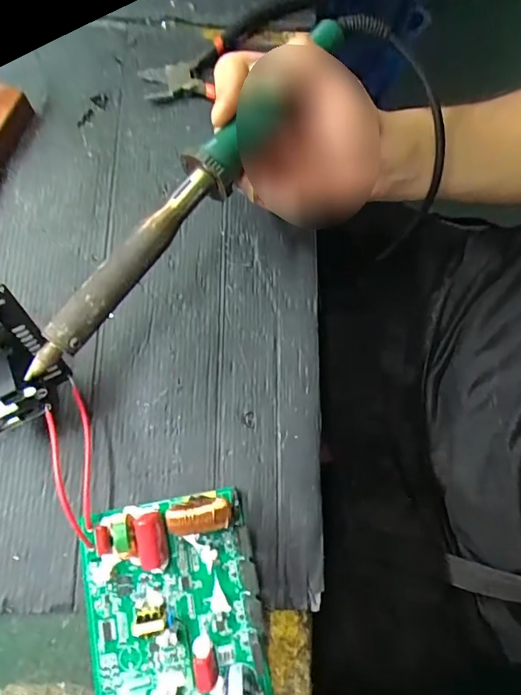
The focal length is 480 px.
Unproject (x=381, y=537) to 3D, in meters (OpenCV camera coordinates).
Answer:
(0.116, 0.182, 0.463)

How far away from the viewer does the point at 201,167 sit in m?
0.258

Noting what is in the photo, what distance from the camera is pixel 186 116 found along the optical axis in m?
0.367

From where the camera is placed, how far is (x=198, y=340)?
0.324 meters

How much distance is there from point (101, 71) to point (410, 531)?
0.472 metres

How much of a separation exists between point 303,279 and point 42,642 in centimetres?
27.4

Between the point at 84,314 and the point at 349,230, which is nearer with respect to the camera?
the point at 84,314

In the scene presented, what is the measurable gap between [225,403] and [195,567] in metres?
0.099

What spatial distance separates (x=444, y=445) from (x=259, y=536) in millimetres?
185

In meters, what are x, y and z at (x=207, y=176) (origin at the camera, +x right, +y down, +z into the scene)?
(-0.028, -0.091, 0.258)

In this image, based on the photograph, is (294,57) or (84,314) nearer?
(84,314)

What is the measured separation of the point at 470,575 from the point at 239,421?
236 millimetres

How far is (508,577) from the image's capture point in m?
0.362

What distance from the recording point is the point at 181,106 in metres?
0.366

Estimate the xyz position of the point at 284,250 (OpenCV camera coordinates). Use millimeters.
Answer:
(17, -69, 343)

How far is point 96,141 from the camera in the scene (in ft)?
1.166

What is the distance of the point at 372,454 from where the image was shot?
1.488 feet

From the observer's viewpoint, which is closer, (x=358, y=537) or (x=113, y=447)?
(x=113, y=447)

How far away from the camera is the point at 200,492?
0.294 metres

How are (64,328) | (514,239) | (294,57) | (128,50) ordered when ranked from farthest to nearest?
(514,239), (128,50), (294,57), (64,328)

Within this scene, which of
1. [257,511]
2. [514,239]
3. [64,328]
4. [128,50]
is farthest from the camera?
[514,239]

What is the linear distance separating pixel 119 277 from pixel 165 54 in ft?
0.760

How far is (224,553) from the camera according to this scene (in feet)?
0.941
